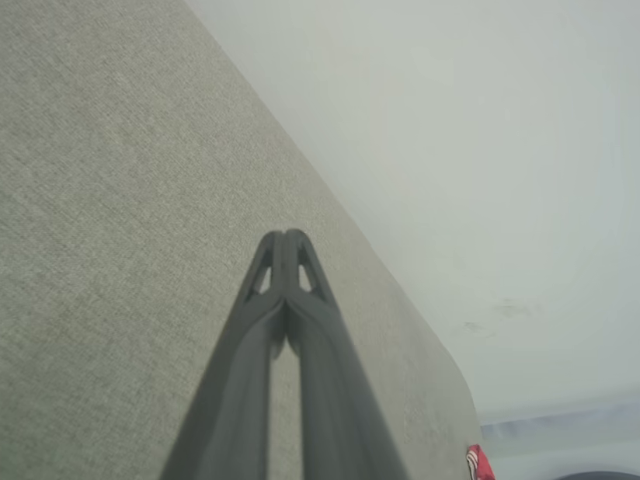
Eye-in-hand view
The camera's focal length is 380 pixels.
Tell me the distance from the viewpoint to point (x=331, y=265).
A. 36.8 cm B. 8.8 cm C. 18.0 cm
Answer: A.
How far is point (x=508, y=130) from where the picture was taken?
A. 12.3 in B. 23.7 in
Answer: B.
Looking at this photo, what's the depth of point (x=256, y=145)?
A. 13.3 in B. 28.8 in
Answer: A.
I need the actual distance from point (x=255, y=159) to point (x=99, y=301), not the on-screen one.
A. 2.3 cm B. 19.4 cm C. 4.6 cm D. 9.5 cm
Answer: B.
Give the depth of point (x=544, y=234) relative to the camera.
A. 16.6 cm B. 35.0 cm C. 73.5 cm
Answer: C.
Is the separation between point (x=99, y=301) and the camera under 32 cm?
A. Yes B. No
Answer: A.
